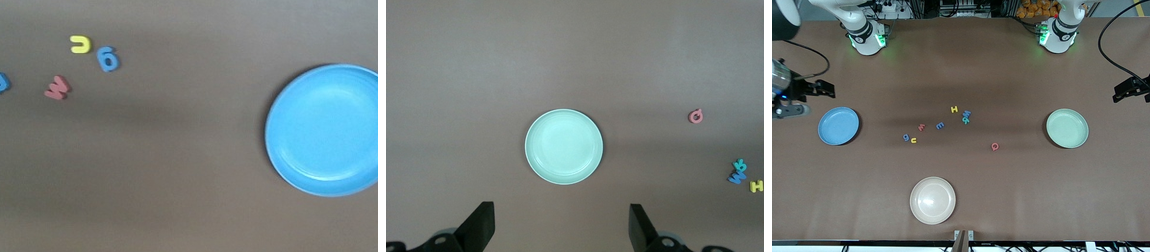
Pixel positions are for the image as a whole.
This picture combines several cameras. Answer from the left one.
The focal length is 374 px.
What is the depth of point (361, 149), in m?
0.550
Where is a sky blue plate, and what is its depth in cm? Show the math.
Location: (336, 130)
Edges: (336, 64), (336, 197)
Apparent size = 197 - 64 = 133 px
Real size: about 19.6 cm
Distance = focal length * real size / apparent size = 374 * 19.6 / 133 = 55.1 cm
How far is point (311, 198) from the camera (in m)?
0.586
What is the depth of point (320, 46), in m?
0.510
